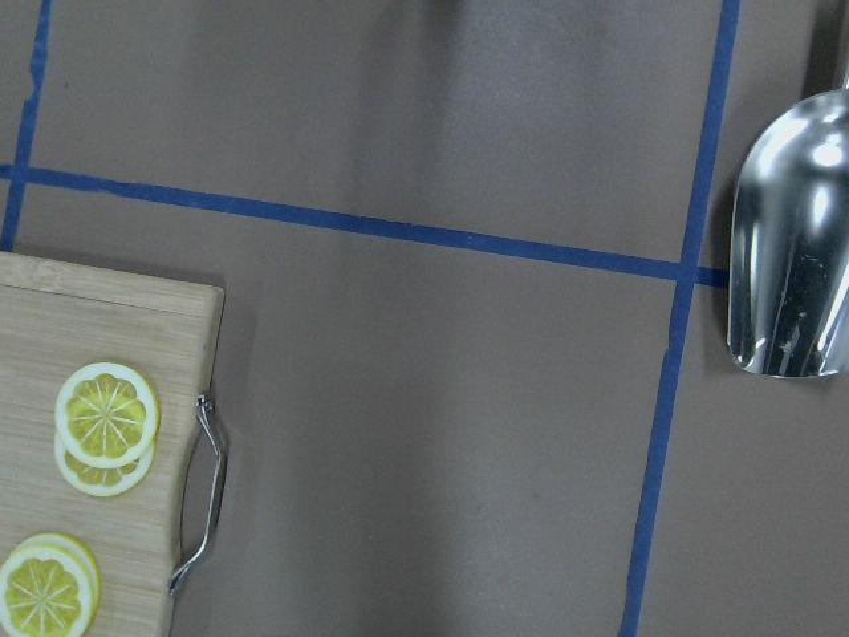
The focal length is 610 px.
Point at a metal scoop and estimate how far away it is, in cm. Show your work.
Pixel: (796, 252)
Edge pixels: (787, 110), (787, 377)
Size in the image = 377 − 110 = 267 px
Real size ≈ 13.8 cm
Distance = focal length × real size ÷ size in the image = 610 × 13.8 ÷ 267 = 31.5 cm
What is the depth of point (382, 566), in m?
0.351
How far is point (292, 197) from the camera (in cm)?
35.7
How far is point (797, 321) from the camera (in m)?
0.319
